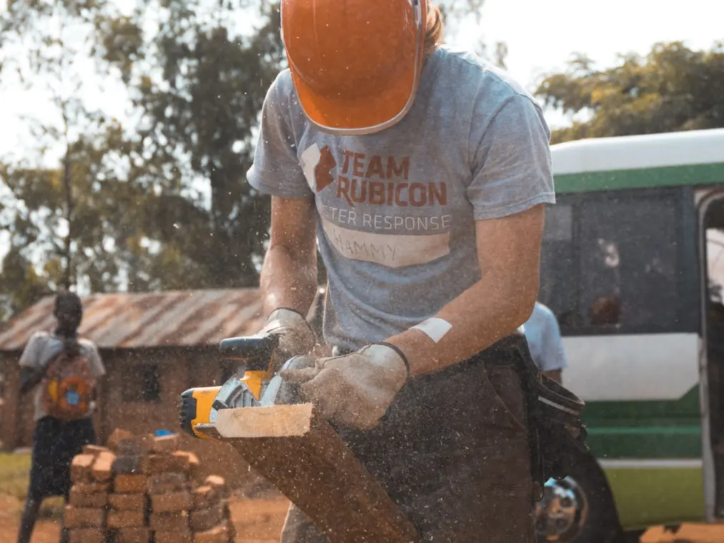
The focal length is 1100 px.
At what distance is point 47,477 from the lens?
6602 millimetres

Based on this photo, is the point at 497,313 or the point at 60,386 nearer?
the point at 497,313

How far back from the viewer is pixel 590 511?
649 cm

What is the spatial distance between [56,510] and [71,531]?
128cm

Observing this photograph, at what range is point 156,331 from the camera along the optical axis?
19.3 meters

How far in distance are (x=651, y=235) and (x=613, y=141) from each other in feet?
1.97

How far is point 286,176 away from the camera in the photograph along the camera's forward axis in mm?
2441

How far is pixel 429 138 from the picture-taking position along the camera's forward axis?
218 centimetres

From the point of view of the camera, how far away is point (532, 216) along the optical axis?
210 cm

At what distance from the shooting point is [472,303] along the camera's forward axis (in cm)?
208

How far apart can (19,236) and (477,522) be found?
98.1ft

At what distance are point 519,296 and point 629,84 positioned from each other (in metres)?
16.8

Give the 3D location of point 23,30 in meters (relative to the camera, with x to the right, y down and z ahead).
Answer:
(-8.69, -6.20, 28.27)

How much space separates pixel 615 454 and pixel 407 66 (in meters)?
4.83

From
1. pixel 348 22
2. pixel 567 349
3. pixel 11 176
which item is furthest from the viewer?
pixel 11 176

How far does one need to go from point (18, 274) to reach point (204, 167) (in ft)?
28.0

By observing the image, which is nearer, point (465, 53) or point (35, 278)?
point (465, 53)

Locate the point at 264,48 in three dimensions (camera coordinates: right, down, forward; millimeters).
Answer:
(-2117, -4865, 24019)

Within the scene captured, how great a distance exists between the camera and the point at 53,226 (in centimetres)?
3029

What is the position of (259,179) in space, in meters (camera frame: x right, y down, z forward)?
(-0.23, -0.21, 2.47)

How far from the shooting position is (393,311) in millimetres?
2288

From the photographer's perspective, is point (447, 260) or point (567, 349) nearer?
point (447, 260)

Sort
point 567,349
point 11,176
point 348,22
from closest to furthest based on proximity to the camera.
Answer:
point 348,22, point 567,349, point 11,176
